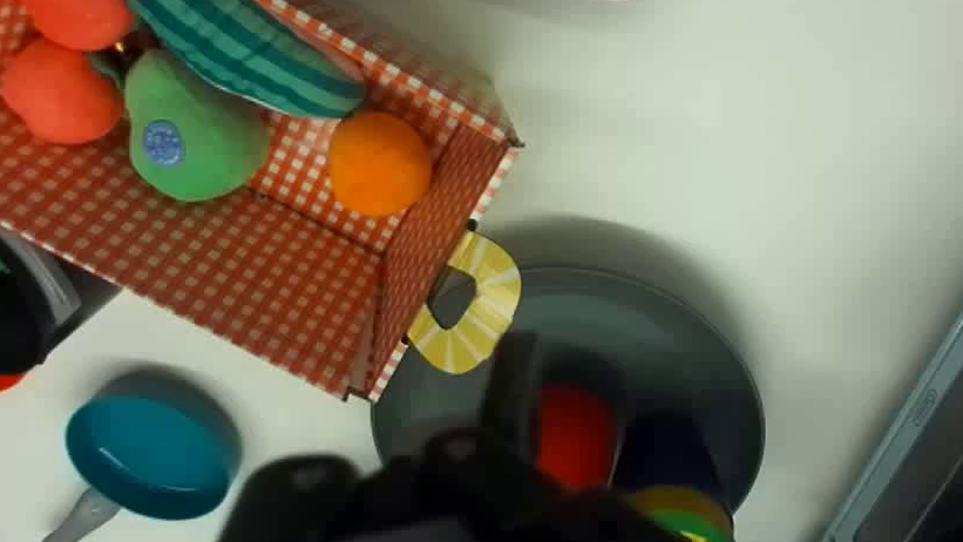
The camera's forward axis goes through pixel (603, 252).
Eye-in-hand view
1. Estimate the offset from the camera to the orange toy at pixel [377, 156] in cm, expressed along x right, y down, z forward.
(-11.7, -4.9, 44.7)
